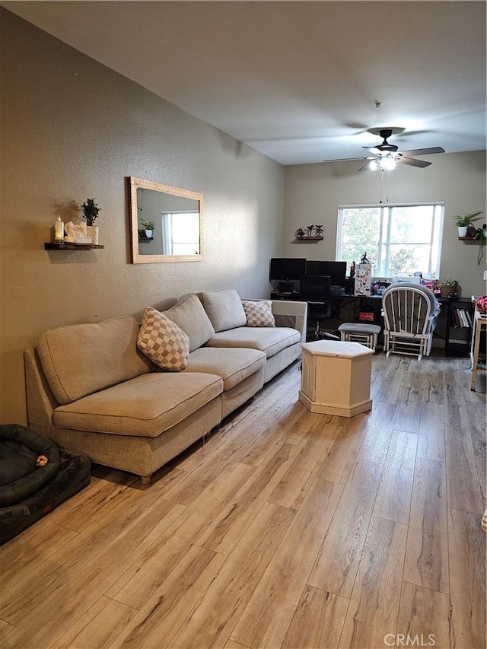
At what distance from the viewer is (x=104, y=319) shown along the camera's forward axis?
10.6ft

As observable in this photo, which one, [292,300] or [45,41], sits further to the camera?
[292,300]

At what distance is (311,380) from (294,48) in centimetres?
242

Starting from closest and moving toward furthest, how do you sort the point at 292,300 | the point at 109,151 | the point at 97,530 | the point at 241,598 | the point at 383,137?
the point at 241,598 → the point at 97,530 → the point at 109,151 → the point at 383,137 → the point at 292,300

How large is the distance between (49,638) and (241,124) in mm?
4436

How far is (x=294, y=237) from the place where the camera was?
677 cm

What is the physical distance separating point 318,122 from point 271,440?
3212 mm

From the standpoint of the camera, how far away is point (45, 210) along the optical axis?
2.67 m

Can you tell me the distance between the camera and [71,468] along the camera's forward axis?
7.65 ft

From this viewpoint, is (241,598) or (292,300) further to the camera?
(292,300)

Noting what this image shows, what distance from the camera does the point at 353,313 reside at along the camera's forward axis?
6.45 metres

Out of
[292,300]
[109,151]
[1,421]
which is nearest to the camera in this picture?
[1,421]

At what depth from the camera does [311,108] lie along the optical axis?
3.88 meters

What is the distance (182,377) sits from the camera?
289cm

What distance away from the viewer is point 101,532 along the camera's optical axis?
203 centimetres

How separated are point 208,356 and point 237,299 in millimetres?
1523

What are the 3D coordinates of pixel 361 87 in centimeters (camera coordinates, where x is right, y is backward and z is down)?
(94, -339, -191)

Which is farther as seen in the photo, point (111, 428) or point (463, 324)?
point (463, 324)

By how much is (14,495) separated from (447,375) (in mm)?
4233

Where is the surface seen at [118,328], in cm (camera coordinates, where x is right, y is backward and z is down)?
(-88, -298, 3)

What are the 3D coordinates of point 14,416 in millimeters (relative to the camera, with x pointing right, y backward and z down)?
(-1392, -2570, 561)

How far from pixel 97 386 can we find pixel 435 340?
493 cm

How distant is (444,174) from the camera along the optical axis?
5.70m
